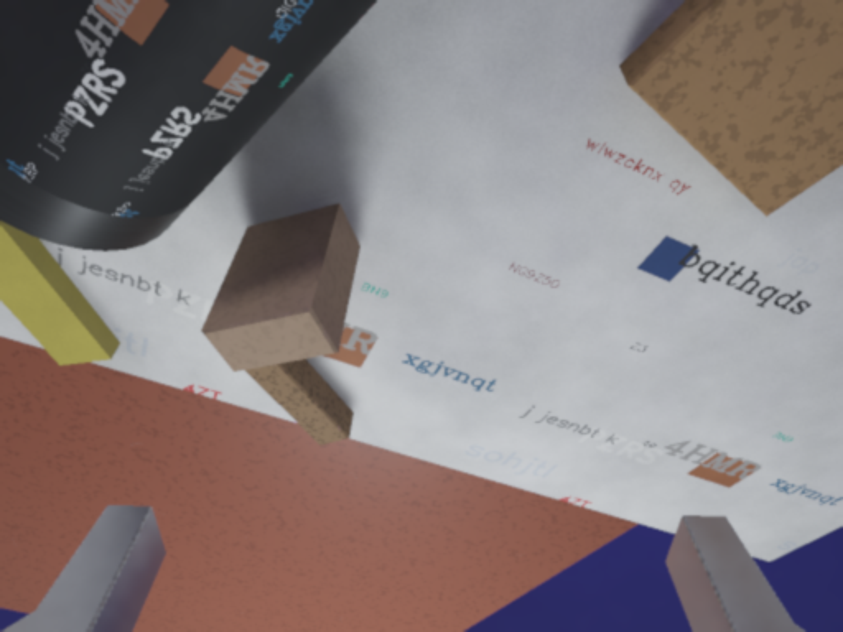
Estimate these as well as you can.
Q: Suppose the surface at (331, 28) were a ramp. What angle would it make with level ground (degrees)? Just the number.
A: 62
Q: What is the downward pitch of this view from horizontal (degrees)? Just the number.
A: 46
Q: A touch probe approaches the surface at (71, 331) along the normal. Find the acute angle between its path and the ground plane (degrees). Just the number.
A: 90
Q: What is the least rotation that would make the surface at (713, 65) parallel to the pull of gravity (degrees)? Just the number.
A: 90
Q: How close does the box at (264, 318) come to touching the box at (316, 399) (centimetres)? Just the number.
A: 3.1
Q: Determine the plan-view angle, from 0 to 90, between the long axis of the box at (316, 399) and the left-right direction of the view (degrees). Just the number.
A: 64
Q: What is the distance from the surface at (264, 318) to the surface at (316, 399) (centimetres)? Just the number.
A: 9.2
